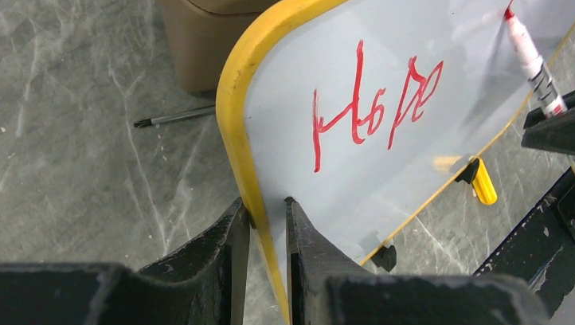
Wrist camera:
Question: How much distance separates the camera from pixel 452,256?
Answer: 15.6 inches

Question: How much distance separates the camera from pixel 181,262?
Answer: 3.1 inches

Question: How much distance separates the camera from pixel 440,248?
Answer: 15.4 inches

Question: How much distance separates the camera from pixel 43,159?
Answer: 10.5 inches

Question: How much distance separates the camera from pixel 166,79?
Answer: 12.2 inches

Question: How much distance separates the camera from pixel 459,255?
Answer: 15.7 inches

